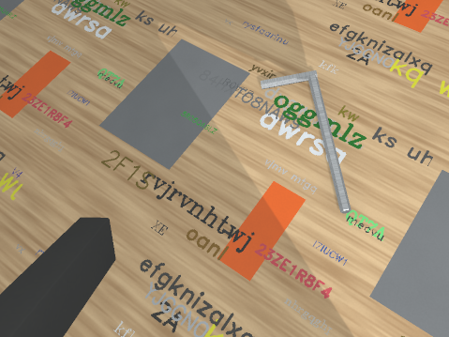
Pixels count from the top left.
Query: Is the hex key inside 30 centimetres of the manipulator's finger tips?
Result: yes
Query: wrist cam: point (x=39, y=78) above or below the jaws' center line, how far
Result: 1.0 centimetres up
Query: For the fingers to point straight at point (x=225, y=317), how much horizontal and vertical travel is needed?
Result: 3.0 centimetres left / 7.5 centimetres down
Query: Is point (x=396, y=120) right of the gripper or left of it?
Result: right
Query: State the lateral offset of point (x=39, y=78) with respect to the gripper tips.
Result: 15.6 centimetres left
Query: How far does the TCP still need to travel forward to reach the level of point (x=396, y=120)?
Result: 13.0 centimetres
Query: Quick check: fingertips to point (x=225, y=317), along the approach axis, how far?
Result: 5.9 centimetres
